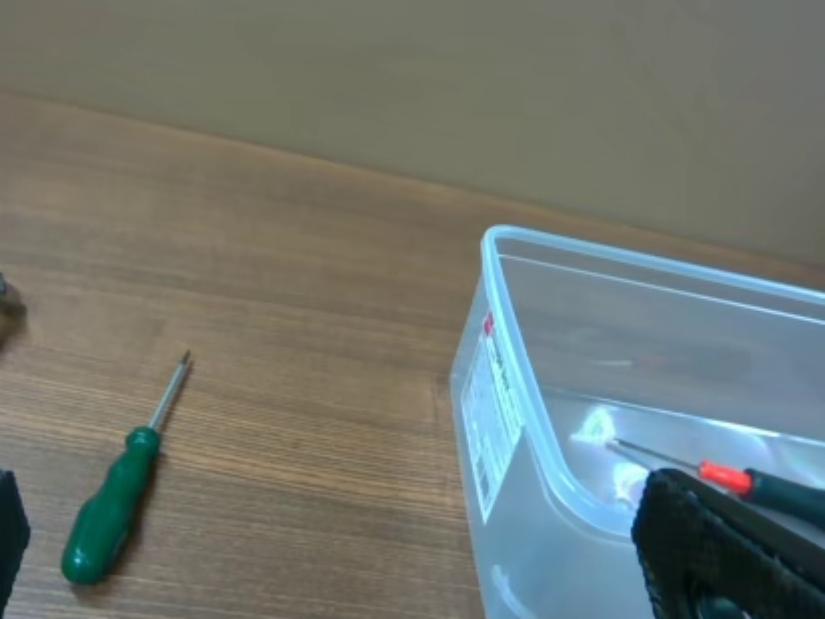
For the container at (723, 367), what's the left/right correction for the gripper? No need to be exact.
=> right: 23 cm
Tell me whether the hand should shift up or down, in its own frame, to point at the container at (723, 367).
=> down
